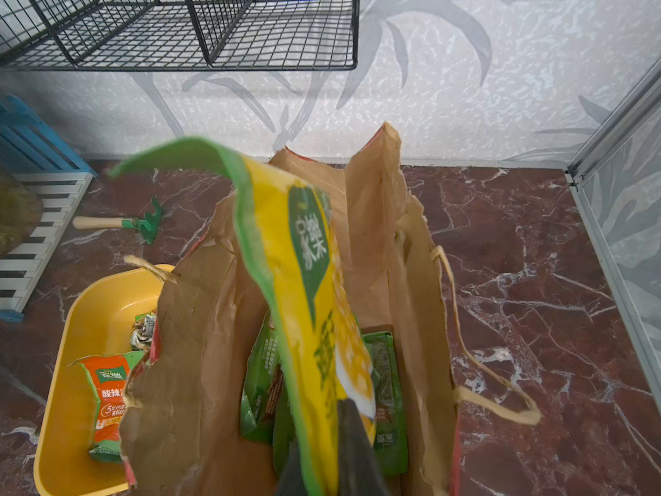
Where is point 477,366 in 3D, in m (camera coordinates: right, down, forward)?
(0.202, 0.152, 0.383)

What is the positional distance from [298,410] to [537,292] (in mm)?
488

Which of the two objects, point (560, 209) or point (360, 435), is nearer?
point (360, 435)

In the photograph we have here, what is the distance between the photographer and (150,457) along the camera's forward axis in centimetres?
15.7

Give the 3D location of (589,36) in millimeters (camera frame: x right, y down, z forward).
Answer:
(363, -277, 392)

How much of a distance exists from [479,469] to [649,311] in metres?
0.367

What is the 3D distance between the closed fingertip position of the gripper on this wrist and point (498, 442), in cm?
36.5

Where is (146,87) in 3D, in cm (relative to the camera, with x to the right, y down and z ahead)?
(-33.4, -27.2, 50.5)

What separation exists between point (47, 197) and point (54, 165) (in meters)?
0.070

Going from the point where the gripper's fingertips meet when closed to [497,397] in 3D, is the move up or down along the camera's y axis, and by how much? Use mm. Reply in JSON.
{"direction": "down", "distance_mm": 132}

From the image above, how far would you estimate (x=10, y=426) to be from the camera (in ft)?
1.233

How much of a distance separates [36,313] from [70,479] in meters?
0.277

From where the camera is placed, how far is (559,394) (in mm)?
362

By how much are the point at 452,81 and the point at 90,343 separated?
2.174 ft

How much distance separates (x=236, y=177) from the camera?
0.067 meters

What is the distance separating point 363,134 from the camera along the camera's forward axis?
551 mm

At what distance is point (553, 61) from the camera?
422mm

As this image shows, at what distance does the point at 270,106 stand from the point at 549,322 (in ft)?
1.847

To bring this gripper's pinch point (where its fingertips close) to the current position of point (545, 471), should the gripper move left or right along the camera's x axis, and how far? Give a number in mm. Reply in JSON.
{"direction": "right", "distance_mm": 254}

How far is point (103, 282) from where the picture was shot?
1.302 ft

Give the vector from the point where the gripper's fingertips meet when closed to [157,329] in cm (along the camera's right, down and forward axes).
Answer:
(-11.9, 0.1, 9.4)

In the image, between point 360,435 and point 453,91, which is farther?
point 453,91

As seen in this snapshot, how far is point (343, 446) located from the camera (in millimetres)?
70

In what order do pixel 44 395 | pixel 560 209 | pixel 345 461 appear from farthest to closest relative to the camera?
1. pixel 560 209
2. pixel 44 395
3. pixel 345 461

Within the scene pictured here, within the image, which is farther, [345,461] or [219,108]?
[219,108]

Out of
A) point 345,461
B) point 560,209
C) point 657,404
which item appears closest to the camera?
point 345,461

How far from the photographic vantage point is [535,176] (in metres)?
0.525
